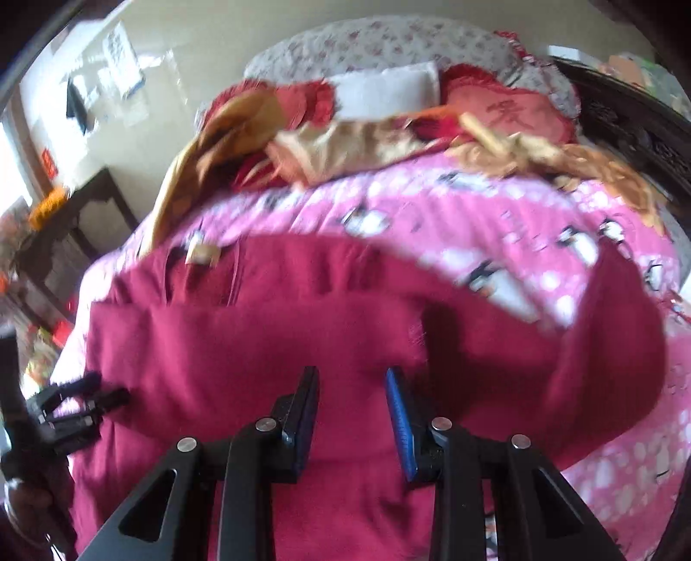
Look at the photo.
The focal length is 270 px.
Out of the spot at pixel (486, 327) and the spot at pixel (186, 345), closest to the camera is the spot at pixel (486, 327).
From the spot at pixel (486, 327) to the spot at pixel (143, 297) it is 30.9 centimeters.
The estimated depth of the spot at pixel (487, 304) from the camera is 13.5 centimeters.
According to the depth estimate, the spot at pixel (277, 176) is 27.6 centimeters from the camera.
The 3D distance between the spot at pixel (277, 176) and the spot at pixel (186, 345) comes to 21.1 centimeters.
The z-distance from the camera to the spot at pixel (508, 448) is 6.2 centimeters.
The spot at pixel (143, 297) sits 22.4 centimeters from the camera.
